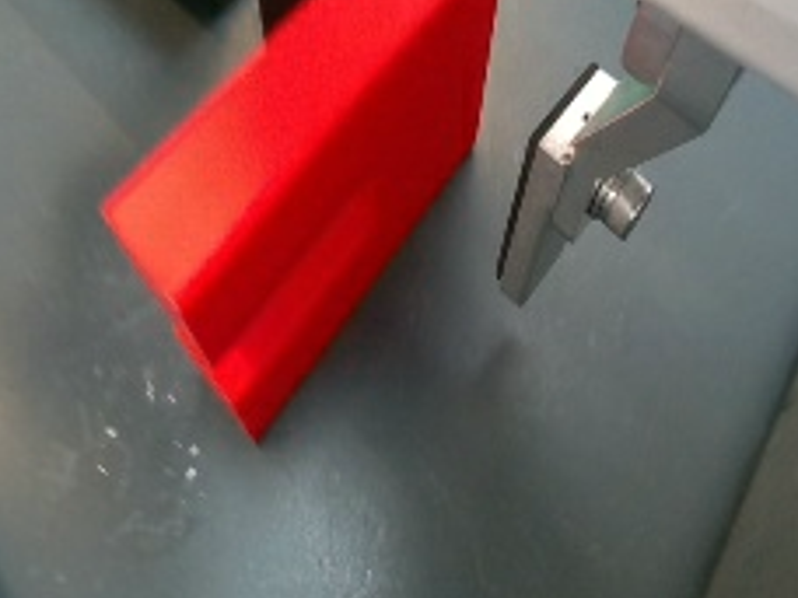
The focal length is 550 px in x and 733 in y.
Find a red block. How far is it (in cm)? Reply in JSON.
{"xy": [264, 222], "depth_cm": 10.3}
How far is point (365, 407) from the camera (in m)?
0.149
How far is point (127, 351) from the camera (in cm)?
15.9
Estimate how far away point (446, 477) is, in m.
0.140
